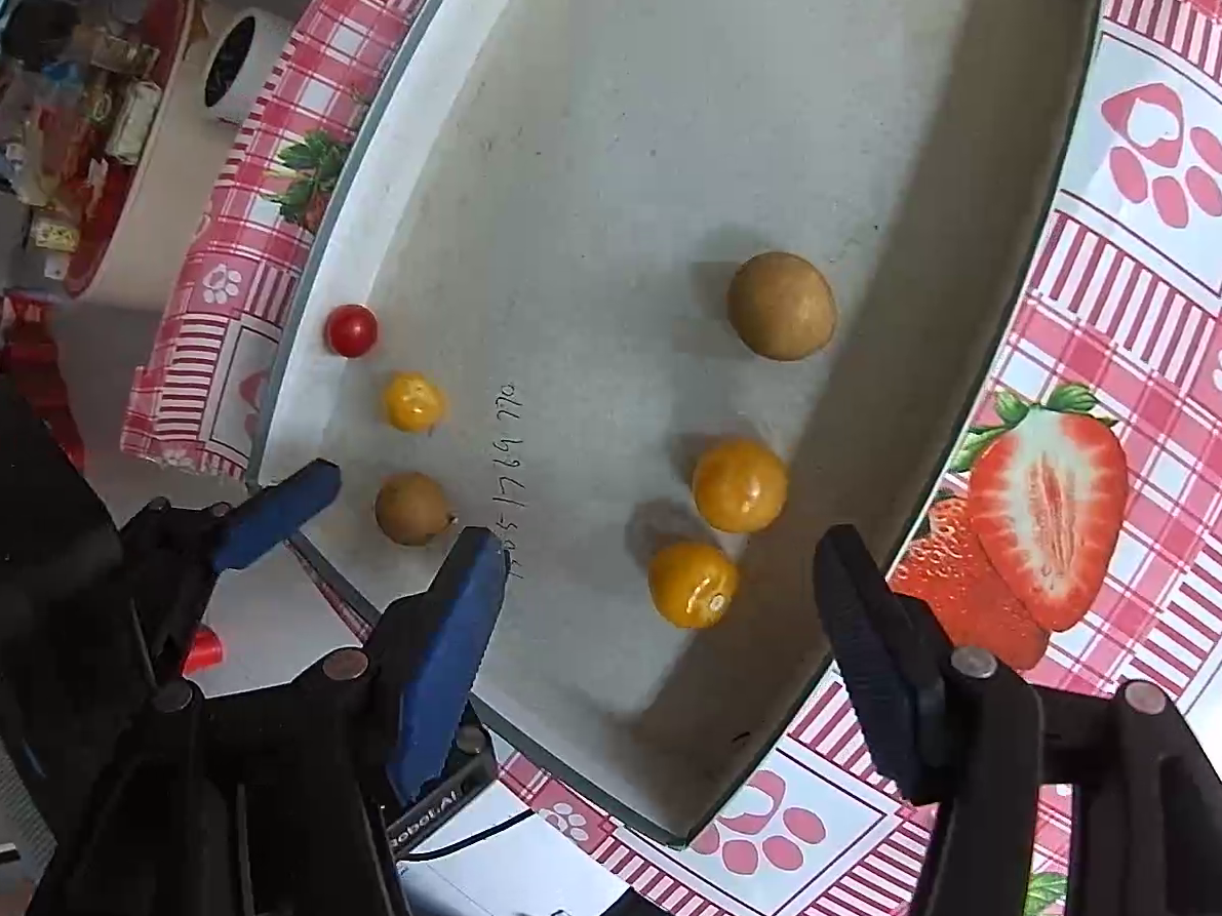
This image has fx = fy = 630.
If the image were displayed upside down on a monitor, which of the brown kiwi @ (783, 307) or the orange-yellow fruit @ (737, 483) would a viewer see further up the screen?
the orange-yellow fruit
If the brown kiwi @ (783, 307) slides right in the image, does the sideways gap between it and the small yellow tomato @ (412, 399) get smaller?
no
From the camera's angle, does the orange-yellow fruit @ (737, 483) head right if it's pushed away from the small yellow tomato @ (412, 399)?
yes
